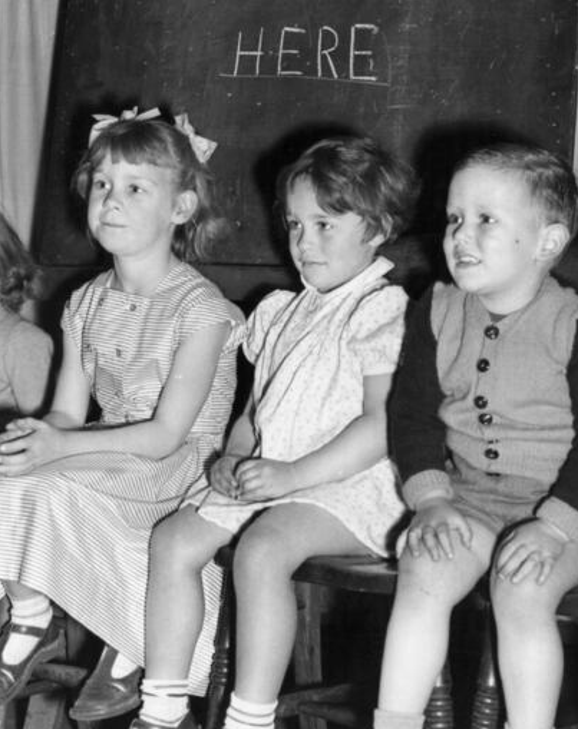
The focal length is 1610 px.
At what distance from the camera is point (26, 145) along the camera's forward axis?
372 centimetres

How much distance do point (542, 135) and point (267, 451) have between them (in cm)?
76

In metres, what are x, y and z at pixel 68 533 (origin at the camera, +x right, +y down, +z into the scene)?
(-0.37, 0.28, 2.70)

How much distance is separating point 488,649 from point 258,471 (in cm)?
46

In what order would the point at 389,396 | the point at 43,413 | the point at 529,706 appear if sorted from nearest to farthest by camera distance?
the point at 529,706 → the point at 389,396 → the point at 43,413

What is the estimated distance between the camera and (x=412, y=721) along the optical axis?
2285 millimetres

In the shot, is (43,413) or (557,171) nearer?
(557,171)

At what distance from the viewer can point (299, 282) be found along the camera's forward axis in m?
3.15

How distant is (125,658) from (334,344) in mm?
640

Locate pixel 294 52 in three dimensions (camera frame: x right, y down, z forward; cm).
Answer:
(1, -60, 311)

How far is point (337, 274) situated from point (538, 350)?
1.54 feet

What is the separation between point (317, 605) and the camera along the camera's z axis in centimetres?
294

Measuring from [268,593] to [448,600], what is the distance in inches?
11.4

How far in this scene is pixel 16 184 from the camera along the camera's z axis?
3736 millimetres

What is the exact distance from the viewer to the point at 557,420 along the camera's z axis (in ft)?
8.18

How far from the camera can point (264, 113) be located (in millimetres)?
3131

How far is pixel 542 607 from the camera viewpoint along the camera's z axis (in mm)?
2263

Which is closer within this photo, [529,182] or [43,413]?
[529,182]

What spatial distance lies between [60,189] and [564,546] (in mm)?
1444

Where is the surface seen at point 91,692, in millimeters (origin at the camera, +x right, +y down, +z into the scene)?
(-329, 545, 2694)

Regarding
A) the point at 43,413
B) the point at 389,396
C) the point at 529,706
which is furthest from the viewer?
the point at 43,413

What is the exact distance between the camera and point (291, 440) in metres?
2.76
